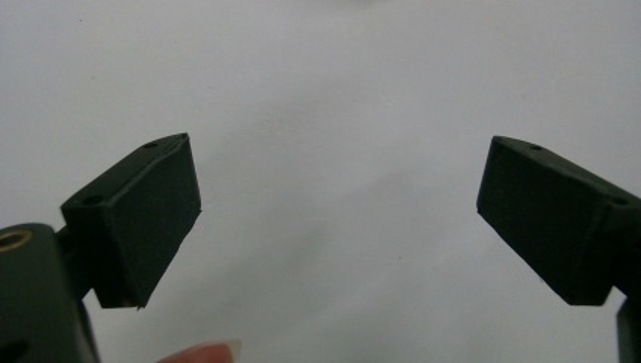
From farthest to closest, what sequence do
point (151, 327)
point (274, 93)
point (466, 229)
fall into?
1. point (274, 93)
2. point (466, 229)
3. point (151, 327)

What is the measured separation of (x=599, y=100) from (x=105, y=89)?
0.281 metres

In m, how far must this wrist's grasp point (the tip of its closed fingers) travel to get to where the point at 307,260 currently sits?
0.055

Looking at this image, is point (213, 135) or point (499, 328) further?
point (213, 135)

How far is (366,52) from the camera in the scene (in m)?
0.198

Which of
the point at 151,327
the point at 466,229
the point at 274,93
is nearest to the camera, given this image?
the point at 151,327

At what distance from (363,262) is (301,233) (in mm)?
30

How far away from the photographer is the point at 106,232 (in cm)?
6.2

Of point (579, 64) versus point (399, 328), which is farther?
point (579, 64)

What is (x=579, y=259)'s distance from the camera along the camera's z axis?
2.57 inches

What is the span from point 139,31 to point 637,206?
0.791ft

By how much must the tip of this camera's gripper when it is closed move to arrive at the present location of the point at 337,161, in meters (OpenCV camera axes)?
(0.004, -0.006, 0.058)

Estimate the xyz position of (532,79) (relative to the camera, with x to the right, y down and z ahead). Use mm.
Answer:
(126, -61, 193)

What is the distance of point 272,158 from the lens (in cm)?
16.5

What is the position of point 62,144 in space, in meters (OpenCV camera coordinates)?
(-0.132, -0.019, 0.166)

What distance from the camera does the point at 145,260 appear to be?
0.071 metres

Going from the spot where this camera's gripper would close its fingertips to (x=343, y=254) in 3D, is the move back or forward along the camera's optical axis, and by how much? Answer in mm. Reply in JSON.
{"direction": "forward", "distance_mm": 39}

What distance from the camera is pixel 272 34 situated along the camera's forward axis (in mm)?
202

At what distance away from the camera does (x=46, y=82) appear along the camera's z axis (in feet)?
0.598

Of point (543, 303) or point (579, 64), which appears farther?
point (579, 64)

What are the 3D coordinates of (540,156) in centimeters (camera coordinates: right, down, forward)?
(5.3, -0.6, 7.8)

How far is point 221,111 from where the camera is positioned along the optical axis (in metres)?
0.177

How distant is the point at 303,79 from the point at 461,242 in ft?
0.395

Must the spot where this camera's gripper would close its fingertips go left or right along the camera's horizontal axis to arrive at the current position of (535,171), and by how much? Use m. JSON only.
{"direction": "right", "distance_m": 0.045}

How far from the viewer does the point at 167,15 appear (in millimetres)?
207

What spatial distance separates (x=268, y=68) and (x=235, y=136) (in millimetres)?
49

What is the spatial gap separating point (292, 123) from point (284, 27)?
0.072 meters
